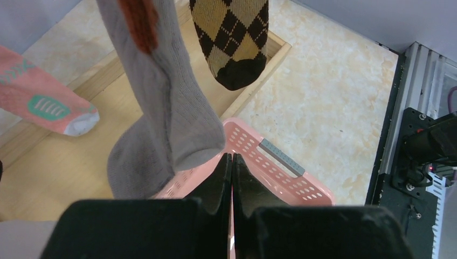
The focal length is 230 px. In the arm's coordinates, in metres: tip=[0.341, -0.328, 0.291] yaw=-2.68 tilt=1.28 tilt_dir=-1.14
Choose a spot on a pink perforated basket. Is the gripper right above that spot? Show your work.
Pink perforated basket: pixel (302, 191)
Going straight down, the gripper lands at: (212, 203)
Gap right in the picture: about 0.147 m
Gap up in the picture: about 0.016 m
Picture right, in the arm's axes = (cos(yaw), sin(yaw)) = (cos(-2.68), sin(-2.68)) = (-0.895, -0.445)
Picture up, in the arm's axes = (-sin(yaw), cos(yaw)) = (0.445, -0.895)
Move = gap right * picture right + gap up * picture up = 0.147 * (-0.895, -0.445) + 0.016 * (0.445, -0.895) = (-0.124, -0.080) m
Target = tip + move = (0.341, -0.328) + (-0.124, -0.080) = (0.217, -0.408) m
Length of the move = sqrt((-0.124)^2 + (-0.080)^2) = 0.148 m
Lined up (within 0.02 m)? 0.148 >= 0.02, so no
